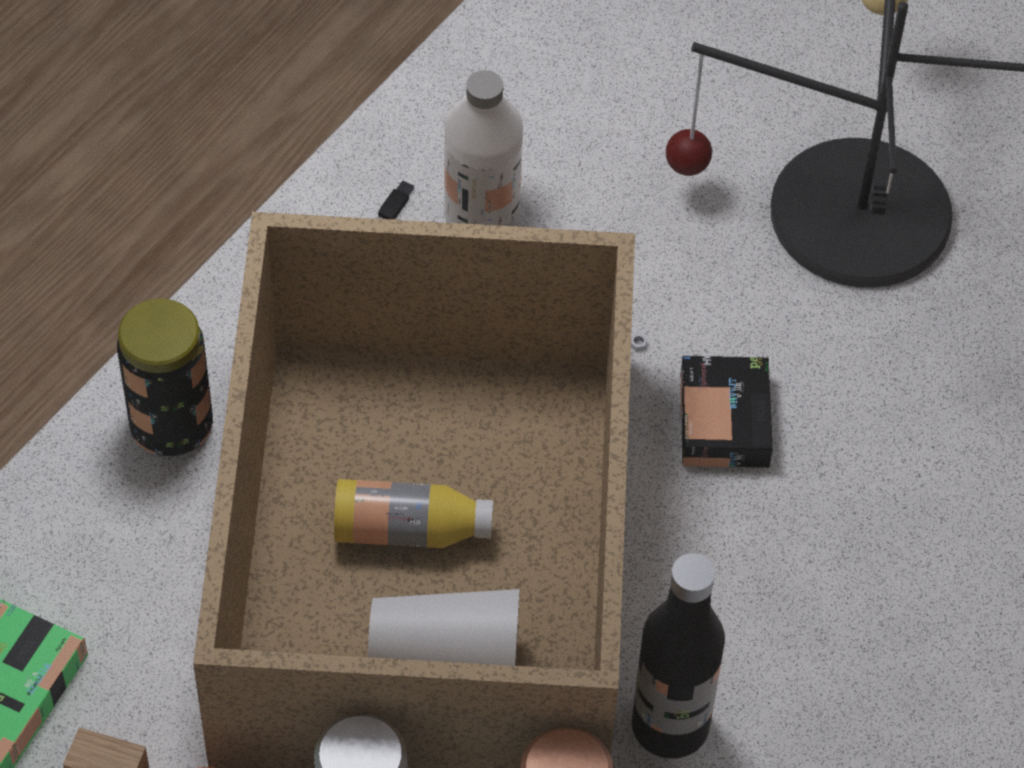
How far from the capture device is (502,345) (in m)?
2.35

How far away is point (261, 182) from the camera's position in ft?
10.62

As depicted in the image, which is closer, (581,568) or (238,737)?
(238,737)

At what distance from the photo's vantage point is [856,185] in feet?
8.09

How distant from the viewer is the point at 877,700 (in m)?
2.20

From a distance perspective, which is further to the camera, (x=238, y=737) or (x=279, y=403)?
(x=279, y=403)

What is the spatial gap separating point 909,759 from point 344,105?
1371 mm

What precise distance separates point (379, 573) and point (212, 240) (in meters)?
1.01

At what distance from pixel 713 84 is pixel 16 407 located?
92.5 centimetres

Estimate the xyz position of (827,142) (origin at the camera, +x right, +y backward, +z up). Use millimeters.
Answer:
(274, -2490, 210)

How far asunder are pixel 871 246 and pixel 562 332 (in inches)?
11.47

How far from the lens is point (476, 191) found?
2380 mm

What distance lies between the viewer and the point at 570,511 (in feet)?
7.51

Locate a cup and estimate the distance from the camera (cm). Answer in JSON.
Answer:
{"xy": [446, 627], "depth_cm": 213.5}

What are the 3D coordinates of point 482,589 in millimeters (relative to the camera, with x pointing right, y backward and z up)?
(-23, -2247, -161)

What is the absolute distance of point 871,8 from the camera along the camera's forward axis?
2.44m

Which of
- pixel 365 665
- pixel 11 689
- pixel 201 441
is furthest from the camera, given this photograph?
pixel 201 441

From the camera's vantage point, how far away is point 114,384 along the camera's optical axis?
92.51 inches
